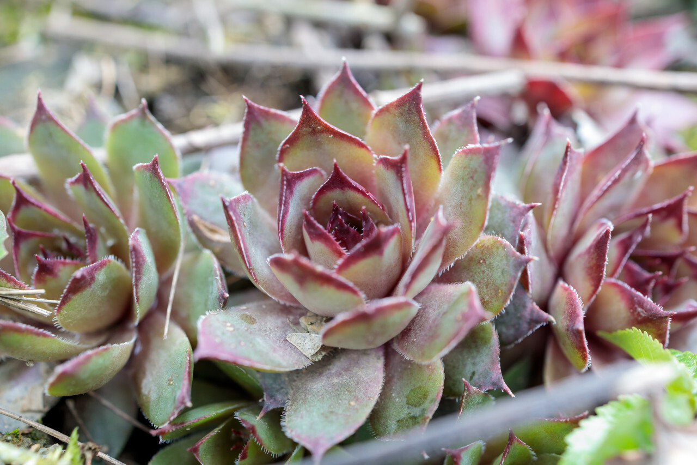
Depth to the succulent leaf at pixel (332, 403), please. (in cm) 12.9 cm
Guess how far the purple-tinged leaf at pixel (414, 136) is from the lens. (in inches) 5.5 in
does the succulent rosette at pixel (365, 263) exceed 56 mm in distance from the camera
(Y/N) Y
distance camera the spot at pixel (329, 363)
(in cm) 13.8 cm
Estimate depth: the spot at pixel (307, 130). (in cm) 14.0 cm
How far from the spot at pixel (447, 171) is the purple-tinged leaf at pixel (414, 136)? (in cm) 1.1 cm
